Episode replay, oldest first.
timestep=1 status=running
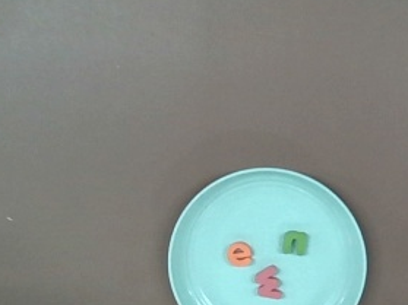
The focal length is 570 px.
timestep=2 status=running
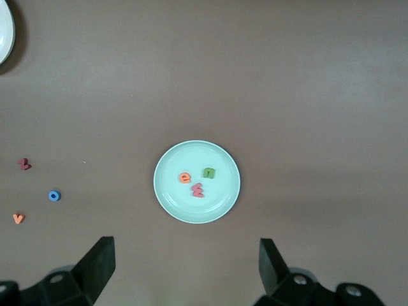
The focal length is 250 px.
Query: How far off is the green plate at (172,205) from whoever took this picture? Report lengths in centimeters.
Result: ~58.9 centimetres
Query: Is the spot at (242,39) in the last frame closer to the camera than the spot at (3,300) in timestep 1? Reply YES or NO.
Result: YES
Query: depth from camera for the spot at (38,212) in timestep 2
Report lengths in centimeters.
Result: ~61.2 centimetres
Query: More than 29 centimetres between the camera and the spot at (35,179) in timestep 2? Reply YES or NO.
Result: YES
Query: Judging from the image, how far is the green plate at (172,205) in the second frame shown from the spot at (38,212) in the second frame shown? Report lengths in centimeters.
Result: ~34.3 centimetres
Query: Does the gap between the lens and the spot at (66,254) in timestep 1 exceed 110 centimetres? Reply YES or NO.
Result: NO
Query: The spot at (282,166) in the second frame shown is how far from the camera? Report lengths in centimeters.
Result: ~57.6 centimetres
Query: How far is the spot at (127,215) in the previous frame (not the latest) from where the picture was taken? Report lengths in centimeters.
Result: ~60.0 centimetres
